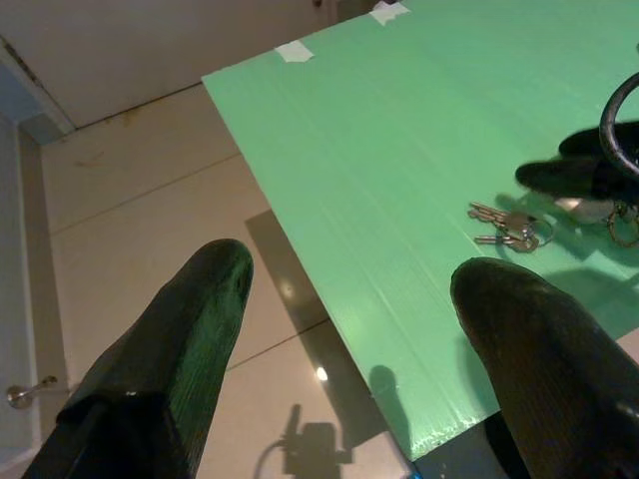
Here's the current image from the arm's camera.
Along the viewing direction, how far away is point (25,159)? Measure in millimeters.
Roughly 1032 millimeters from the viewpoint.
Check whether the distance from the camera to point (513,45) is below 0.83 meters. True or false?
true
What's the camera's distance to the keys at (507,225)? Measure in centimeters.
That's 30.6 centimeters.
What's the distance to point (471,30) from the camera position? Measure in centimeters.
The camera is 46.1 centimeters from point (471,30).
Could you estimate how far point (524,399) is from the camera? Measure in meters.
Roughly 0.071 meters from the viewpoint.
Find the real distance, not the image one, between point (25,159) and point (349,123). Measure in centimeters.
About 102.4 centimeters apart.
